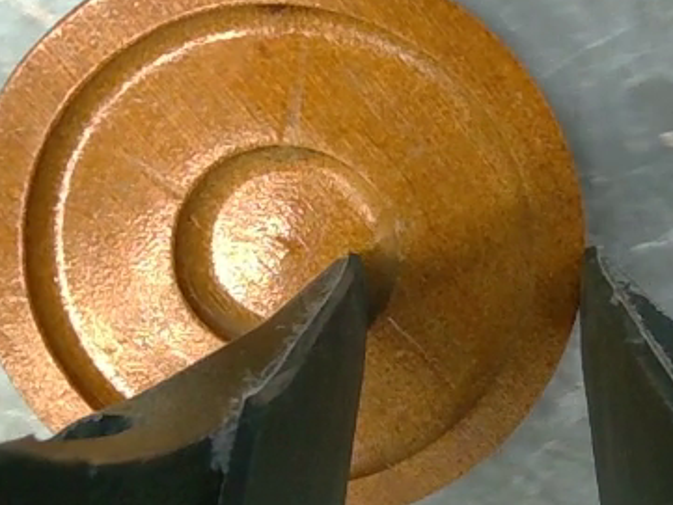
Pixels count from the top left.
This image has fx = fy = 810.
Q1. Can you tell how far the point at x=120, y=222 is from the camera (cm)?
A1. 15.5

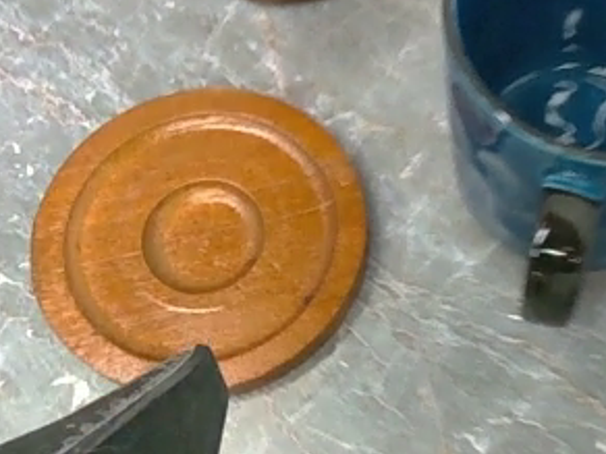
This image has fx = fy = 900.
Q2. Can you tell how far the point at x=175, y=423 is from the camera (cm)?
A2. 13.0

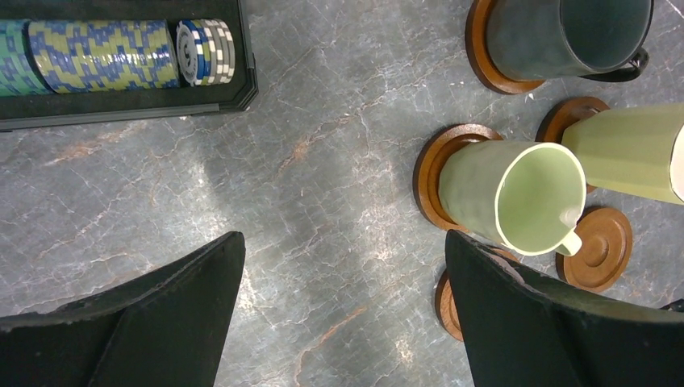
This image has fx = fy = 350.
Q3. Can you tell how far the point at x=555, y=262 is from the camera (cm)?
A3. 41.2

